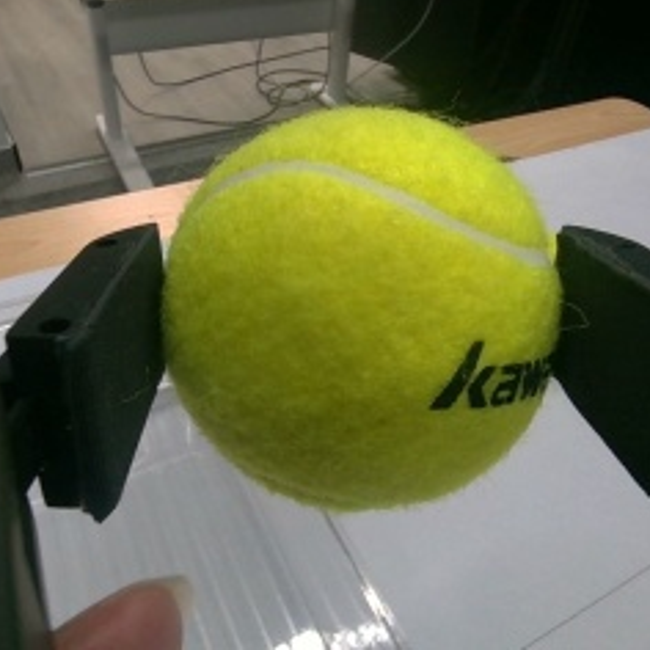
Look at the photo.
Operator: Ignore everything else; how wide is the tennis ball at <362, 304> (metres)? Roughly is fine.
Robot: 0.05 m
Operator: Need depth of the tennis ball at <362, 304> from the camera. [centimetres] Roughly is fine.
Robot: 7 cm
